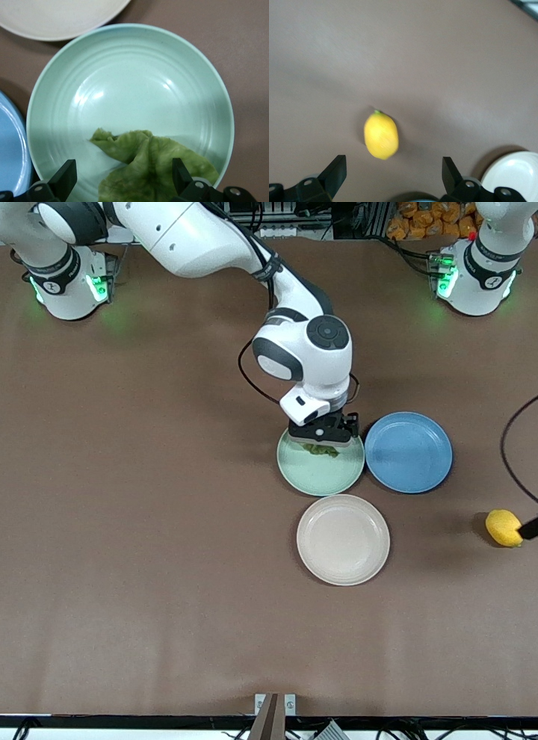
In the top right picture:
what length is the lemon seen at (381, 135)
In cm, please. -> 9.0cm.
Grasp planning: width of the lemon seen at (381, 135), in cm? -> 5.9cm.
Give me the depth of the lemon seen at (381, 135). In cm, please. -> 28.5cm.
